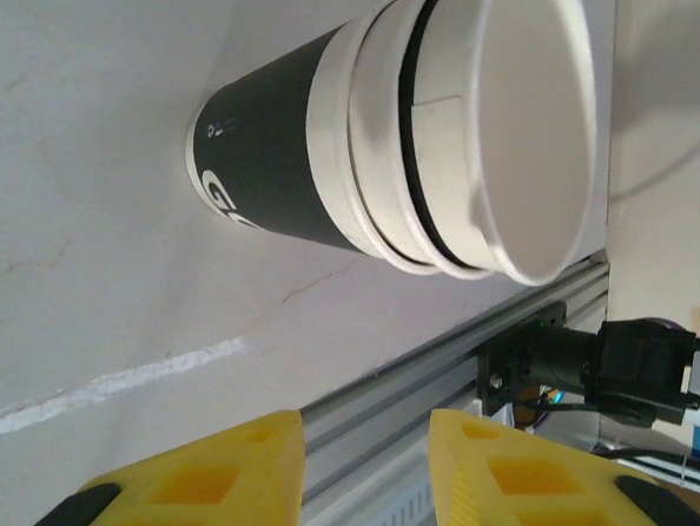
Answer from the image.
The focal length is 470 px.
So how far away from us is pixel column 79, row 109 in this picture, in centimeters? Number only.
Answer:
16.9
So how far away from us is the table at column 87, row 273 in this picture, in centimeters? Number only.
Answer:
17.6
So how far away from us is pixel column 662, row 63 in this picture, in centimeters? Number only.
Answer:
62.0
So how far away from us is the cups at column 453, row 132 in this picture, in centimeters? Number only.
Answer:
9.7
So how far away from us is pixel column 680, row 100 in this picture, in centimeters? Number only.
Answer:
61.3
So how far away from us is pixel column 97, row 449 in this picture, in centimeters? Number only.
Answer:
18.4
